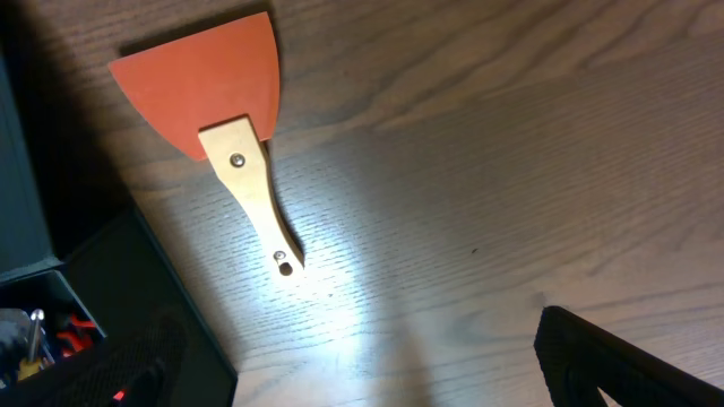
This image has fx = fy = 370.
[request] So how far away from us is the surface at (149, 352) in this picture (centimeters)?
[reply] 8.0 centimeters
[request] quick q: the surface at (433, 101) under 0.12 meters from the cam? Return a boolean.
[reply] false
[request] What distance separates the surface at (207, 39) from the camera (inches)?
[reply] 8.4 inches
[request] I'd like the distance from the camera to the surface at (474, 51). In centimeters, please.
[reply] 24.2 centimeters
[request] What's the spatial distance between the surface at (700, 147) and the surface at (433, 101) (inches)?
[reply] 8.7 inches
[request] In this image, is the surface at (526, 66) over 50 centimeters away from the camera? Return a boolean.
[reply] false
